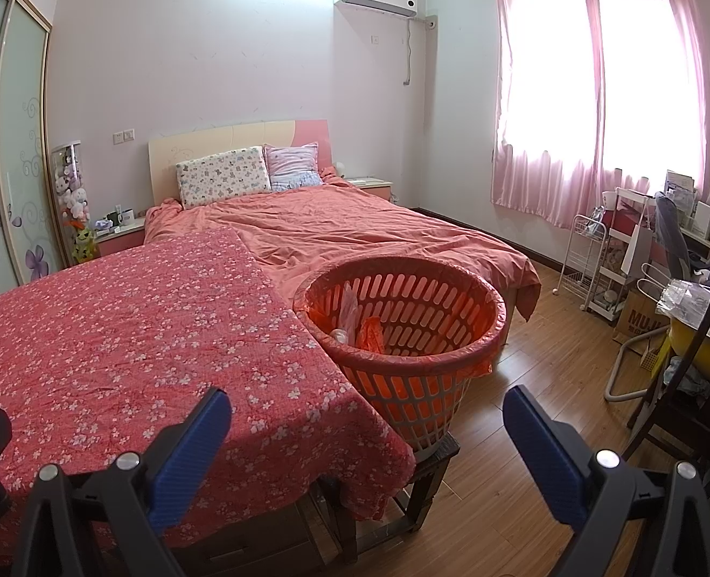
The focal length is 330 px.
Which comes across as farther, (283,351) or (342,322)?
(342,322)

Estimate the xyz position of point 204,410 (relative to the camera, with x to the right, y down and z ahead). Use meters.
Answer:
(-0.046, 0.037, 0.089)

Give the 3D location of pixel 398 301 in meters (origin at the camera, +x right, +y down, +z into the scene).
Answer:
(0.076, 0.022, 0.573)

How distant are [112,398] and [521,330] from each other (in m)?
1.752

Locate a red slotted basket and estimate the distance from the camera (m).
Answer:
[424,374], 0.313 m

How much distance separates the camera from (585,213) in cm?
186.2

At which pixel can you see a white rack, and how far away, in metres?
[586, 255], 1.924 metres

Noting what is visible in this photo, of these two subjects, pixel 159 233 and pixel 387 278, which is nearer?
pixel 387 278

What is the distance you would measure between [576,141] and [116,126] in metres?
3.344

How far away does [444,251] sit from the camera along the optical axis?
1.213 meters

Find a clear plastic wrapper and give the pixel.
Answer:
(349, 309)

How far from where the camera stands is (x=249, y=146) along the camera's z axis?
2.332 metres

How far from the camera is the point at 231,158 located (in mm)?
2191

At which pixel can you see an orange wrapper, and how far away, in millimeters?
(371,336), 478 millimeters

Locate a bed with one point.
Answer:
(360, 223)

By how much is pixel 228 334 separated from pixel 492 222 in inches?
110.47

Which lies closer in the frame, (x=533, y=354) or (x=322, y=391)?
(x=322, y=391)

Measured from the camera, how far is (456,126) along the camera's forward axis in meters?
2.761

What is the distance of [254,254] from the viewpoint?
1242mm

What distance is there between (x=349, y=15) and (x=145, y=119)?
6.498 feet

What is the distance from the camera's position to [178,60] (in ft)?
5.943

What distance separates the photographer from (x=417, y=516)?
680 mm
